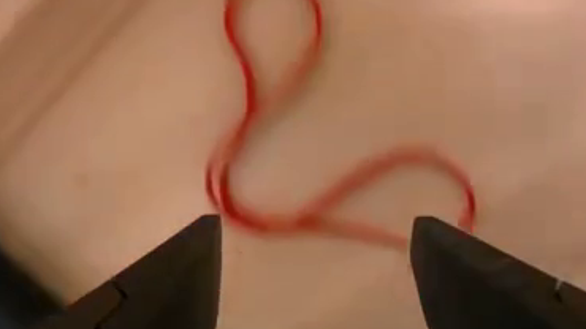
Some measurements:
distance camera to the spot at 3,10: 14.3 centimetres
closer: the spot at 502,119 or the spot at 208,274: the spot at 208,274
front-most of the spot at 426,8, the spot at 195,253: the spot at 195,253
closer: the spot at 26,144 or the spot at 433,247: the spot at 433,247
